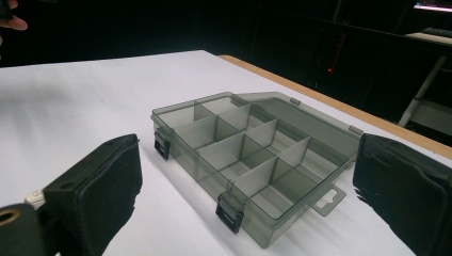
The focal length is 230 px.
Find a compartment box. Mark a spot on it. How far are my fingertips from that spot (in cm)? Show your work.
Where the fingertips would meet: at (243, 141), depth ≈ 11.2 cm
Compartment box: at (265, 152), depth ≈ 24.6 cm
Ahead = object depth - fingertip depth = 24.6 - 11.2 = 13.4 cm
Right of the fingertips ≈ 3.4 cm
Down from the fingertips ≈ 1.9 cm
Straight-line distance = √(ahead² + right² + down²) = √(13.4² + 3.4² + 1.9²) = 14.0 cm
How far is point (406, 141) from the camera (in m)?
0.390
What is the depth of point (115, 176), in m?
0.069
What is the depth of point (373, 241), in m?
0.210
